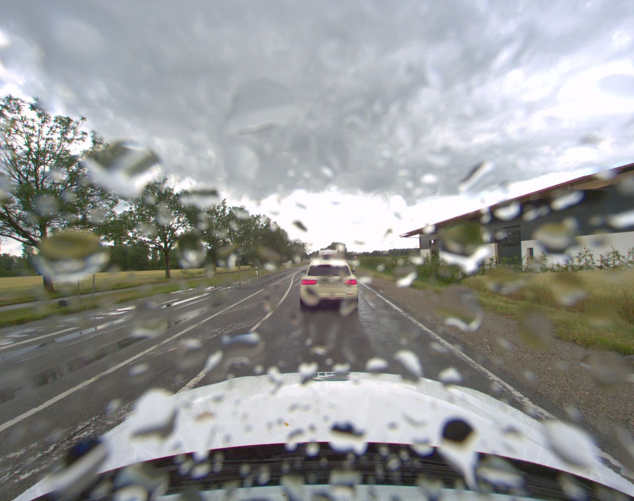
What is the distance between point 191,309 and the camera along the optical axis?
1006 centimetres

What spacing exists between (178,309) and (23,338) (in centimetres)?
386

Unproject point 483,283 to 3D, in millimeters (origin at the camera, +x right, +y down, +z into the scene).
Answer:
(8024, 1583, 14492)

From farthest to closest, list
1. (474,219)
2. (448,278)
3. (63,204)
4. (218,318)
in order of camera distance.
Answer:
(474,219), (448,278), (63,204), (218,318)

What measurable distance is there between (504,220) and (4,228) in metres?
49.4

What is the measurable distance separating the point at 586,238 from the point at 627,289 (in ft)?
85.1

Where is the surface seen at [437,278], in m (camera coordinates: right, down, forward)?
(8.63, 1.97, 21.68)

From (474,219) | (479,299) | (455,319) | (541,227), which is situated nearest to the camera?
(455,319)

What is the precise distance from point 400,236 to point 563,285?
70.0 meters

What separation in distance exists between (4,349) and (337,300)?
7354 millimetres

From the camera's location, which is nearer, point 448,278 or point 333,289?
point 333,289

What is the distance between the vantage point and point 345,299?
8.66m

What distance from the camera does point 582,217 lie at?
28316 mm

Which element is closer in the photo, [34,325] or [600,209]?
[34,325]

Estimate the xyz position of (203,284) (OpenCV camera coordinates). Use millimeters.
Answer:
(-9158, 2684, 24563)

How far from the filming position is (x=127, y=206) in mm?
34328

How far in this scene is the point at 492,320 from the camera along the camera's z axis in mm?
7411

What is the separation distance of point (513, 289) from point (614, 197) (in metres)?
22.2

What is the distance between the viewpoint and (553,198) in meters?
32.0

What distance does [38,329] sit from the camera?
832 centimetres

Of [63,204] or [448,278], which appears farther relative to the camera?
[448,278]

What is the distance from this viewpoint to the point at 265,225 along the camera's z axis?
70098 mm

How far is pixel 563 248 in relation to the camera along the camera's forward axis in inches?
1211
